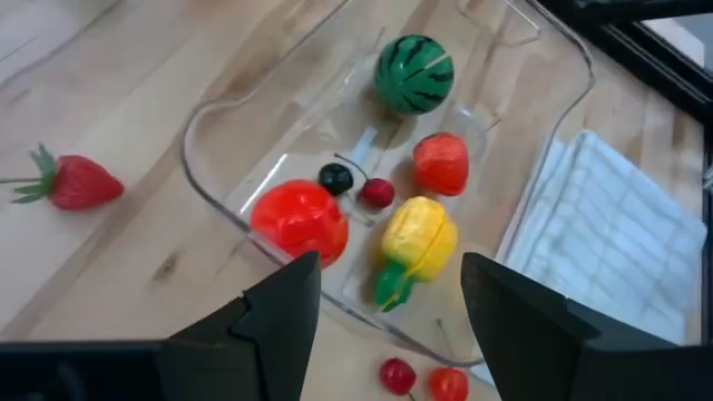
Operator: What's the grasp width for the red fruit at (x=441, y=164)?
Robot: 4.2 cm.
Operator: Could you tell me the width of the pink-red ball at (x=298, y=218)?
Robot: 5.6 cm.
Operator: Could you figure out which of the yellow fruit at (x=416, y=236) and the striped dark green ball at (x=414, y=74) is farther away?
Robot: The striped dark green ball.
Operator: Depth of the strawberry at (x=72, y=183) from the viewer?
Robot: 19.7 cm.
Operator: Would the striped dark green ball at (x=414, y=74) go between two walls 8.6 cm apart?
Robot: Yes.
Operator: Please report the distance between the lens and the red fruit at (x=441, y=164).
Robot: 26.6 cm.
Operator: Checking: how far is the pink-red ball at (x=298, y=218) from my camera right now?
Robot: 19.7 cm.
